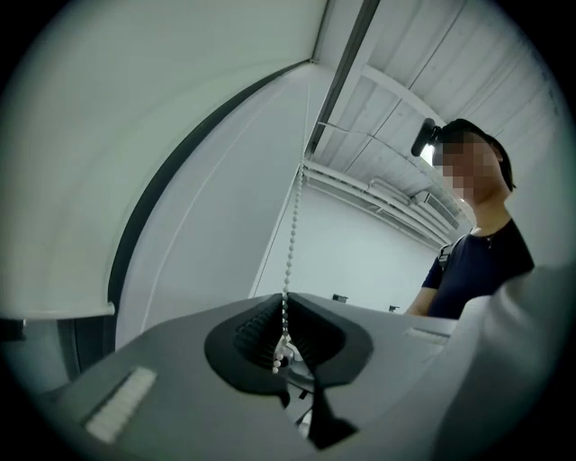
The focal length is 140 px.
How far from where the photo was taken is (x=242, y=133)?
0.276 meters

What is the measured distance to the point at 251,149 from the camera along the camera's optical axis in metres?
0.264

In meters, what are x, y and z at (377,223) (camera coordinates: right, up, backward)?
(1.595, 0.077, -2.074)

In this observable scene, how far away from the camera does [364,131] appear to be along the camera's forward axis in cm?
126.2

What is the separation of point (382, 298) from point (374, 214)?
1365mm

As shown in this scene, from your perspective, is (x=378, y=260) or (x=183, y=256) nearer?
(x=183, y=256)

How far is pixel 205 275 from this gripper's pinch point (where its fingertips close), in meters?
0.148

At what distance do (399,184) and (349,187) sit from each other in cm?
86.6

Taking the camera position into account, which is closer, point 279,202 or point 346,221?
point 279,202

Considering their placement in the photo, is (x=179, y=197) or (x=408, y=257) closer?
(x=179, y=197)

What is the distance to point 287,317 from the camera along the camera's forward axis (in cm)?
9.7

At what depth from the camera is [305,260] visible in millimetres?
1755

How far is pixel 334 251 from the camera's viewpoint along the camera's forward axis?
72.43 inches

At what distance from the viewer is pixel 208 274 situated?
18.5 centimetres

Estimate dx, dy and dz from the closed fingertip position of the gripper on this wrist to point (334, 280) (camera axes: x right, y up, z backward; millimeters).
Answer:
(668, -658, -1614)

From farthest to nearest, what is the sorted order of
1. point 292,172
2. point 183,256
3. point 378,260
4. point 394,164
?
point 378,260, point 394,164, point 292,172, point 183,256

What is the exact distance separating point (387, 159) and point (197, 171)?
212.6cm

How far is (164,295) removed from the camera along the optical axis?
0.164 meters

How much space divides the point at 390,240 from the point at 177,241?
2.725 metres

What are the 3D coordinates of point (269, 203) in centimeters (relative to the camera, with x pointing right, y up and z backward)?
(-2.6, 4.3, -23.1)

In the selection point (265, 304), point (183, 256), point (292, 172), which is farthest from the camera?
point (292, 172)

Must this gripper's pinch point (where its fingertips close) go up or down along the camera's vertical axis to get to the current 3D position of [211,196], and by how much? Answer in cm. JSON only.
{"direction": "up", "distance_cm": 10.9}

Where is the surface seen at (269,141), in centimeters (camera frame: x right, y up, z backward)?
(-3.4, 19.6, -27.7)

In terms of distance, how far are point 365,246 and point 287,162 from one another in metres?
2.126

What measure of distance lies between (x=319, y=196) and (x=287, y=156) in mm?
1898

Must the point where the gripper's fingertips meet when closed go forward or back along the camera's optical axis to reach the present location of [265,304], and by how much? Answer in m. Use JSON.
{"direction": "back", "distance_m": 0.025}

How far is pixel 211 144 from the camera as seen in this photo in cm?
25.4
